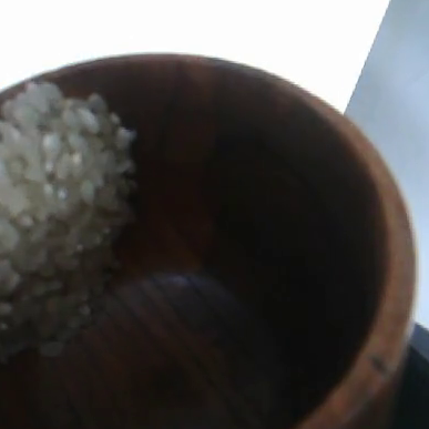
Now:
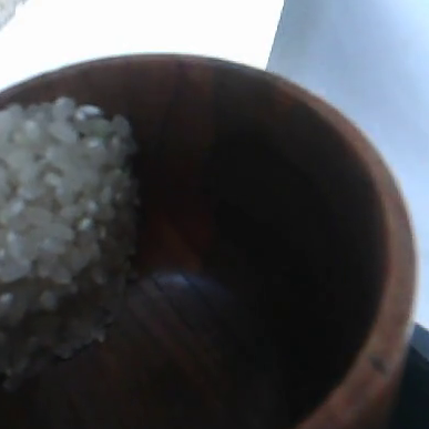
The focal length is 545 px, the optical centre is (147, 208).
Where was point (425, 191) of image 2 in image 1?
out of view
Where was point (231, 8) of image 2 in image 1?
out of view
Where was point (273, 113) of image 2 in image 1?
on the gripper
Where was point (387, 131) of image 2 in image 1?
out of view
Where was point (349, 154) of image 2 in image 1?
on the gripper
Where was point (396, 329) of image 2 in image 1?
on the gripper
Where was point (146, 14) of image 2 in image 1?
out of view
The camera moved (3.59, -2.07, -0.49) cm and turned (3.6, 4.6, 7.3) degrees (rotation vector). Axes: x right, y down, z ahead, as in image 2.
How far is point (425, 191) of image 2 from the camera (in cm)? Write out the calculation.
Same point in image 1: out of view, so can't triangulate
Depth: about 57.1 cm
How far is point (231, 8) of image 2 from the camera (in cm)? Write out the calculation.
Same point in image 1: out of view, so can't triangulate
Depth: about 39.8 cm
